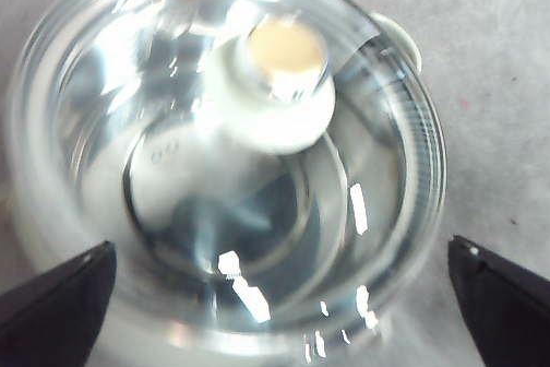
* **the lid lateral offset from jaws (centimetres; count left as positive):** 3.3
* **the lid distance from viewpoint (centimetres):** 24.3
